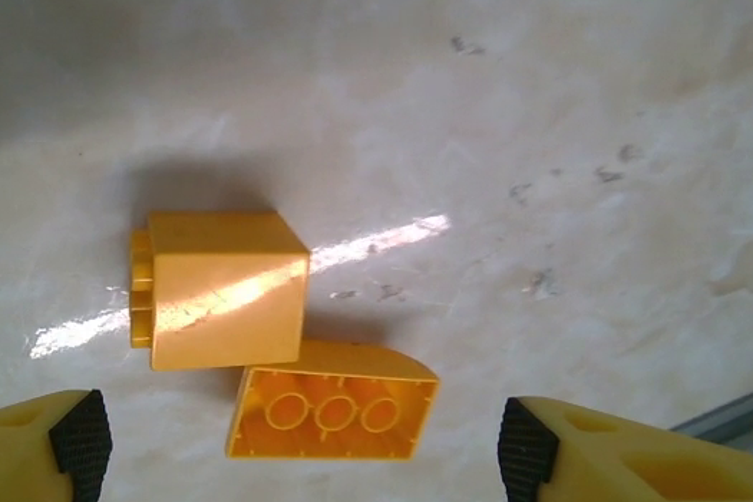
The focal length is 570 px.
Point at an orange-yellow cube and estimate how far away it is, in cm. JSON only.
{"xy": [218, 278], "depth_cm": 13.5}
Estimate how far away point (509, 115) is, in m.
0.182
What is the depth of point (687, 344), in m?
0.247
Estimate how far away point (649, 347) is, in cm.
23.9
